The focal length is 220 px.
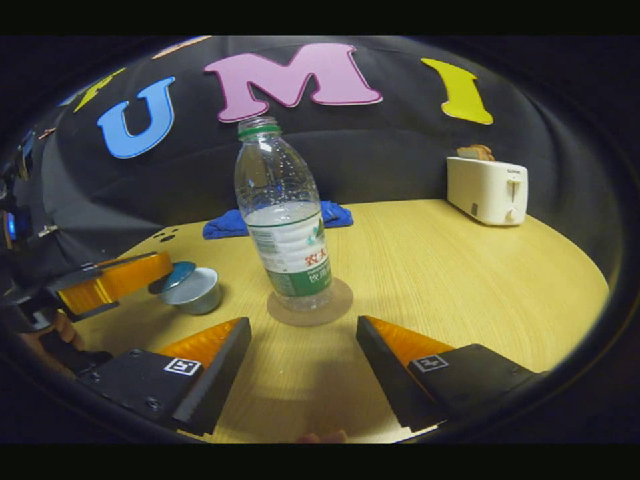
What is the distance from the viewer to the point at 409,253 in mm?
340

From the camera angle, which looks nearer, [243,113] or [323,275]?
[323,275]

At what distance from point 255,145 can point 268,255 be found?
0.11 m

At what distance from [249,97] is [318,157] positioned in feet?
0.91

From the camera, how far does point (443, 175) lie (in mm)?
581

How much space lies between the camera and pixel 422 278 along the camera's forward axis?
275mm

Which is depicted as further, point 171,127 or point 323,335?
point 171,127

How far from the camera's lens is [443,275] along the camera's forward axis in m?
0.27

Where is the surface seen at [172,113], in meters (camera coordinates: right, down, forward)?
(-0.413, -0.450, 0.437)

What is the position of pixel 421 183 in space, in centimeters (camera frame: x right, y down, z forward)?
(31.3, -20.0, 60.5)

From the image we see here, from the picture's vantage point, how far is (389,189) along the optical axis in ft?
2.04

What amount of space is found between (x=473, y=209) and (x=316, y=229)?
440 mm

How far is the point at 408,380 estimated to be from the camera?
6.8 centimetres

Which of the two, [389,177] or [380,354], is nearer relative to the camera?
[380,354]

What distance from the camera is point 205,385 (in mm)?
58

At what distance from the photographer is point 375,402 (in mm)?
123

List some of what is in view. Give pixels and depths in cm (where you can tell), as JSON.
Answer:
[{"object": "water bottle", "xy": [286, 219]}, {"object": "lid", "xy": [174, 276]}, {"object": "desk", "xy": [459, 287], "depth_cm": 24.3}, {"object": "round coaster", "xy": [309, 319], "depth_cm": 22.6}, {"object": "teacup", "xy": [195, 291]}, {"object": "printed label", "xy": [298, 257], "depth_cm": 19.1}]

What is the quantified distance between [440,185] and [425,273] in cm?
46.3
